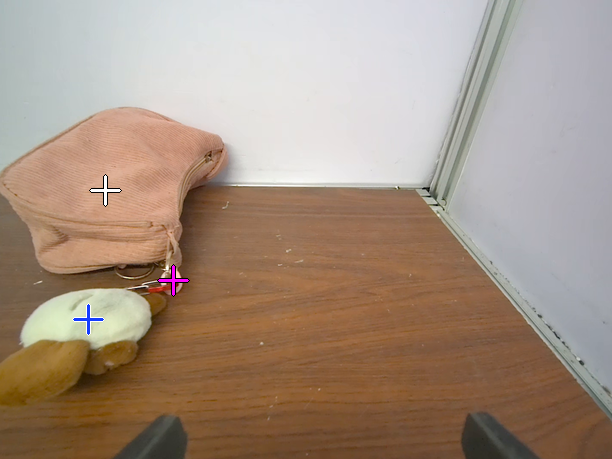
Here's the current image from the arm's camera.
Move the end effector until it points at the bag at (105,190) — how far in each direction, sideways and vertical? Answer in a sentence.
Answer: For the TCP to aim directly at the bag at (105,190), the required in-plane correction is 21.5 cm to the left and 1.5 cm up.
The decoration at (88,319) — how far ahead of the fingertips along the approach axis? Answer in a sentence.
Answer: Along the tool axis, the decoration at (88,319) sits beyond the tool tip by 10.0 cm.
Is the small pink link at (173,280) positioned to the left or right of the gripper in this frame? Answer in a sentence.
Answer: To bring the tool in line with the small pink link at (173,280), nudge it left.
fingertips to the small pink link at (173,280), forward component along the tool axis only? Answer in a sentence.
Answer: Only counting the approach direction, the small pink link at (173,280) is forward of the fingertip plane by 18.7 cm.
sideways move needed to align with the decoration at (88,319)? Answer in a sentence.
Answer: The left/right gap between the gripper fingers and the decoration at (88,319) measures 16.3 cm to the left.
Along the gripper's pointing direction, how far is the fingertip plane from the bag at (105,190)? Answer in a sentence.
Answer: The forward offset of the bag at (105,190) from the gripper's fingertips along the tool axis is 22.3 cm.
